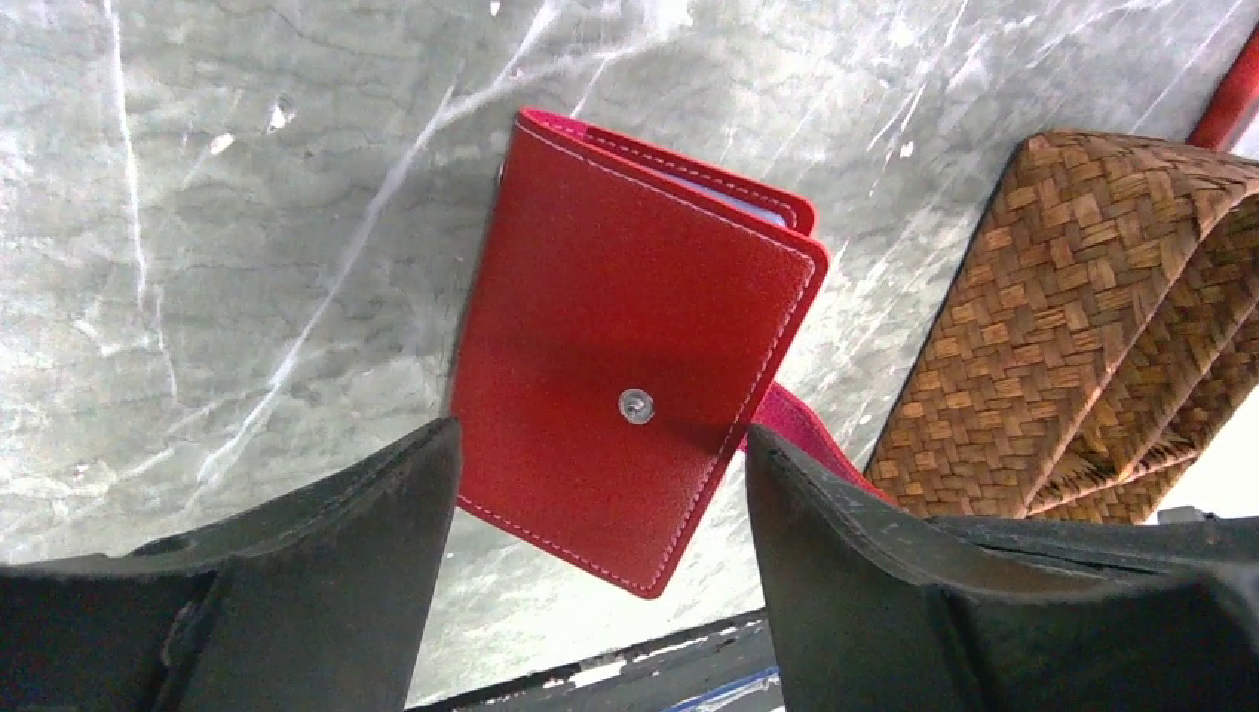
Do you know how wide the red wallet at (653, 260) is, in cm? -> 7.4
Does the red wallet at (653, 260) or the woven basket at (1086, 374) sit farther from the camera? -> woven basket
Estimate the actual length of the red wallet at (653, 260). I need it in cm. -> 10.7
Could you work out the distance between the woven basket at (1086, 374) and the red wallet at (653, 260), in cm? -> 21.3
